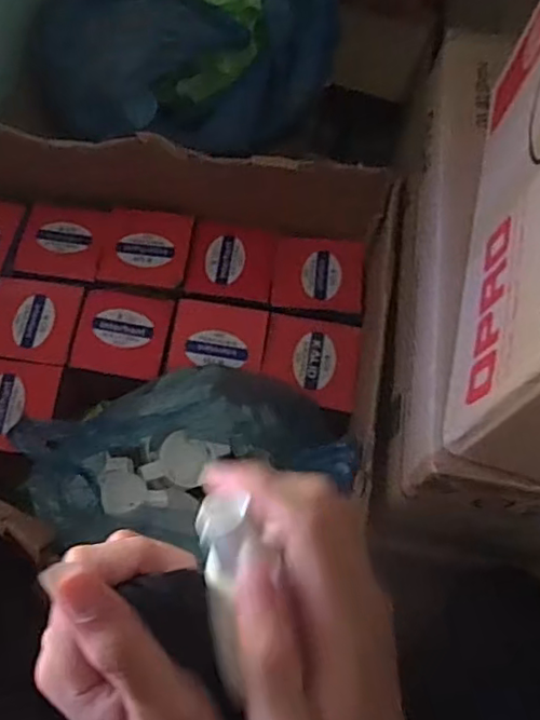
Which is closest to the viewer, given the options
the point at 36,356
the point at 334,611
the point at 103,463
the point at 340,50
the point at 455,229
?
the point at 334,611

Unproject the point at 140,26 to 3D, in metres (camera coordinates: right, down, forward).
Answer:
(-0.160, -0.405, 0.800)

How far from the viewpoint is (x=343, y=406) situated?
2.820 feet

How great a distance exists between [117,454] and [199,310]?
22.8 cm

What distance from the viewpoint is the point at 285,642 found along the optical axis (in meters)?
0.231

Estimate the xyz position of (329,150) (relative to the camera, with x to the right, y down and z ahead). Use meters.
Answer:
(0.104, -0.393, 1.287)

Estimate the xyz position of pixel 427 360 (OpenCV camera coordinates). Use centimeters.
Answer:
(13.4, 0.0, 62.1)

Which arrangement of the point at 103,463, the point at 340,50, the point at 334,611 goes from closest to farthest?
the point at 334,611 → the point at 103,463 → the point at 340,50

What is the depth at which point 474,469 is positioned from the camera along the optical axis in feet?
1.765

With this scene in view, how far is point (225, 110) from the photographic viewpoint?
909mm

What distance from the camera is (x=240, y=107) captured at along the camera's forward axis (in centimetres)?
90.0

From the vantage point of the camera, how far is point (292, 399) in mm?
810

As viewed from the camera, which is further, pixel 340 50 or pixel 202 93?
pixel 340 50

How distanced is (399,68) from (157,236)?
0.562 meters

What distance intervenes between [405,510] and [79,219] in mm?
606

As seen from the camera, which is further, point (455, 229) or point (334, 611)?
point (455, 229)

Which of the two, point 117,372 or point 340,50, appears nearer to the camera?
point 117,372

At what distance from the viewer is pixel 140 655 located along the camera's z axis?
218mm

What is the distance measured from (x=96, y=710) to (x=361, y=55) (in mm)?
1158

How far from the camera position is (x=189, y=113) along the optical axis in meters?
0.931

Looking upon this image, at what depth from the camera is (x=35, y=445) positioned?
67.1 centimetres

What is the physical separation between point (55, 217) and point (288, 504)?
800mm

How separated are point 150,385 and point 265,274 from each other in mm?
238
